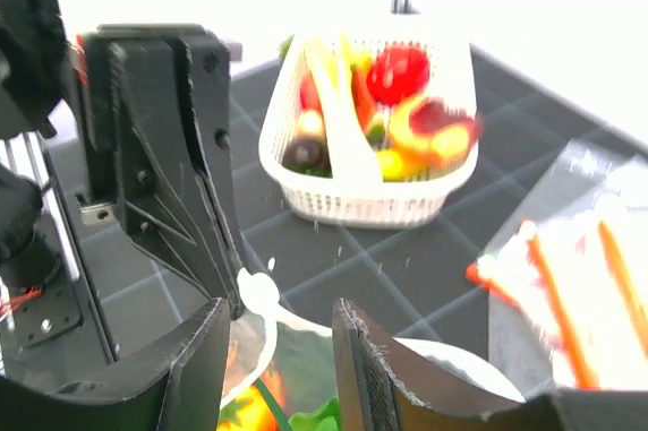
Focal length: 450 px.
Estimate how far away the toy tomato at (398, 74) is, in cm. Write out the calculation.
True span: about 7.3 cm
Edges: (385, 49), (410, 95)
Span in pixels = sqrt((410 - 385)^2 + (95 - 49)^2) = 52 px
Distance = focal length * true span / span in pixels = 450 * 7.3 / 52 = 63.2 cm
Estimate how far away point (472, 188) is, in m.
0.549
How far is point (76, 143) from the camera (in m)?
0.685
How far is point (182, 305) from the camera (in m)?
0.490
